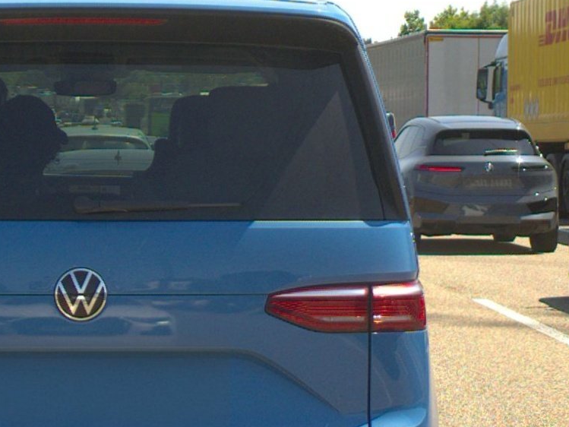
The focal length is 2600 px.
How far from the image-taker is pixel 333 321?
20.8 feet

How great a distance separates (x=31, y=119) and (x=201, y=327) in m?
0.86

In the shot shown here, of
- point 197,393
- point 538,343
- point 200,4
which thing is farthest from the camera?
point 538,343

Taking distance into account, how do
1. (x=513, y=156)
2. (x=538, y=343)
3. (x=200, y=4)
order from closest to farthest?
(x=200, y=4)
(x=538, y=343)
(x=513, y=156)

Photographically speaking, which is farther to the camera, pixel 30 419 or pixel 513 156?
pixel 513 156

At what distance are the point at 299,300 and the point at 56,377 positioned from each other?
0.62m

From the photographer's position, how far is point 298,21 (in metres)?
6.49

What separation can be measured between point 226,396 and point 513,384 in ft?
30.1

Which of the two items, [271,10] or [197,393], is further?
[271,10]

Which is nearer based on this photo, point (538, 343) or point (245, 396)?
point (245, 396)

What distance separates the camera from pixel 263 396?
253 inches

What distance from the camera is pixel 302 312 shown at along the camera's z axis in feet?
20.9

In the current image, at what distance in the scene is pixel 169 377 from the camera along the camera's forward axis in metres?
6.37

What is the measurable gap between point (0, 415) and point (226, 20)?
1.10 m

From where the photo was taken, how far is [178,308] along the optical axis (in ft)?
20.6

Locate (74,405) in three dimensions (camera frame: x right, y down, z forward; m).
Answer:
(-0.51, 0.46, 6.32)

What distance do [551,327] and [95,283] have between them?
45.3ft

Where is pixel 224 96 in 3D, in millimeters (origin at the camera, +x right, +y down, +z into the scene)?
(-149, -286, 6450)

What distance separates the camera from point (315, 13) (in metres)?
6.61

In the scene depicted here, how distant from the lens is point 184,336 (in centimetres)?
633

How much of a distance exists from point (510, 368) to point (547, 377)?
0.62 m

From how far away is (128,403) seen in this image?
6.42m

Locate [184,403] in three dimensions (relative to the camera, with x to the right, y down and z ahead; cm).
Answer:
(-25, 46, 640)
